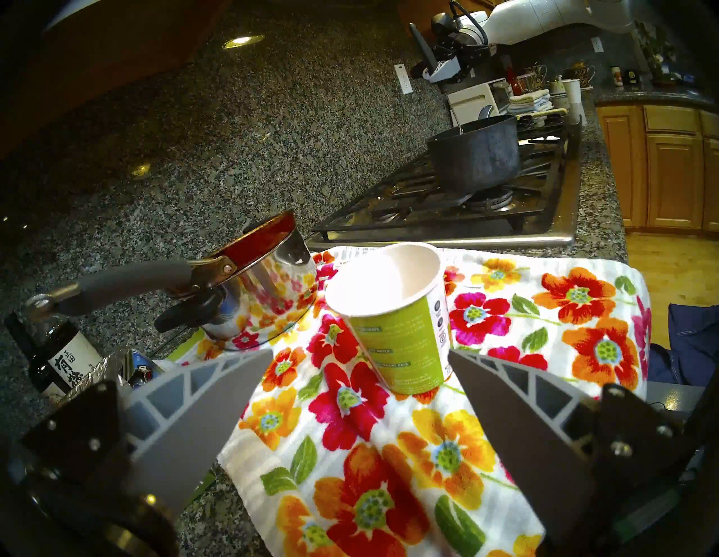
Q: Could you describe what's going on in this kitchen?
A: A gripper's two jaws reach toward a paper cup standing on a bright floral towel on a granite counter. A shiny saucepan lies tipped on its side to the left, next to a dark bottle. Behind them, a dark pot sits on a gas stove, with wooden cabinets further back.
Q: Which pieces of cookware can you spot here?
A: A shiny saucepan and a dark pot
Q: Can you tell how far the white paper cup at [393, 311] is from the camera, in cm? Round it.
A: 16
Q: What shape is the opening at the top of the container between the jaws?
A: Round
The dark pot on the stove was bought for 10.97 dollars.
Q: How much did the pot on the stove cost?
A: 10.97 dollars
